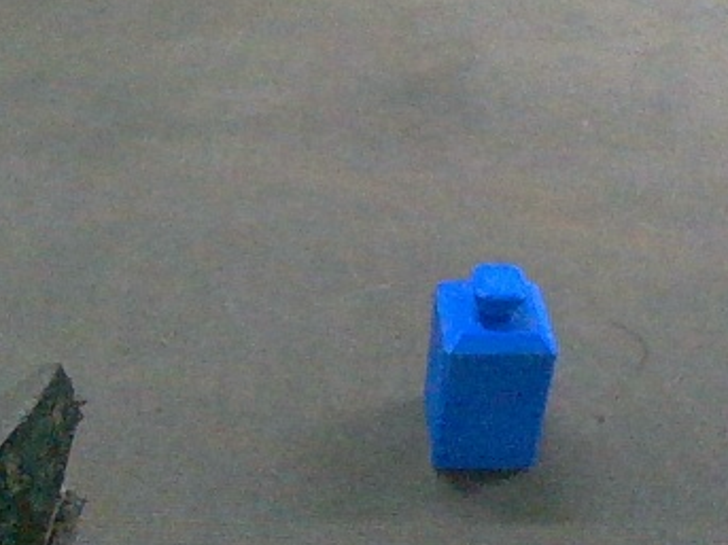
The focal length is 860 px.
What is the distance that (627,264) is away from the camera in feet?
1.70

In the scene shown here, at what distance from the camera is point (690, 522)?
363 mm

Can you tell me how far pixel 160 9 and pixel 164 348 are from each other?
55.9cm

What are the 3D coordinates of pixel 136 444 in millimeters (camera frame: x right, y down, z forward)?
(-101, 76, 390)

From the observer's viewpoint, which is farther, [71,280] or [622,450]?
[71,280]

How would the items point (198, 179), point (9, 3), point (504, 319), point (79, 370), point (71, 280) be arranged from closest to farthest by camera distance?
point (504, 319)
point (79, 370)
point (71, 280)
point (198, 179)
point (9, 3)

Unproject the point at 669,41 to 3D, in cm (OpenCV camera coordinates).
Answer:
(31.6, -24.0, 87.0)

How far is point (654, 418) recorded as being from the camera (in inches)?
16.13

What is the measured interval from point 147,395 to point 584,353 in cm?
22.1

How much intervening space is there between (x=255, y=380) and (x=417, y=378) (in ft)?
0.26

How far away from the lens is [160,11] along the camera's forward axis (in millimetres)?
883

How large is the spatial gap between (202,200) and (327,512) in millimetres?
269

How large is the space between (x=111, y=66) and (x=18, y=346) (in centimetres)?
38.8

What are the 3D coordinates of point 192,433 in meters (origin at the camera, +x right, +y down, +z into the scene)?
(-0.078, 0.073, 0.396)

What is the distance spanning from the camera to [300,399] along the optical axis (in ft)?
1.36

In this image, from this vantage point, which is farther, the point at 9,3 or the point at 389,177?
the point at 9,3

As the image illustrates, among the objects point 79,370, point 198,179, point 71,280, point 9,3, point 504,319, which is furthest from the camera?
point 9,3

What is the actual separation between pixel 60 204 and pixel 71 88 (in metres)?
0.20

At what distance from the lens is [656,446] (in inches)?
15.58

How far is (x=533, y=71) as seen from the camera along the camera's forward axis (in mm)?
784

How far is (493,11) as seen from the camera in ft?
3.02

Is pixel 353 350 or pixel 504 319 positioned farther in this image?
pixel 353 350

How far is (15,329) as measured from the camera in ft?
1.48
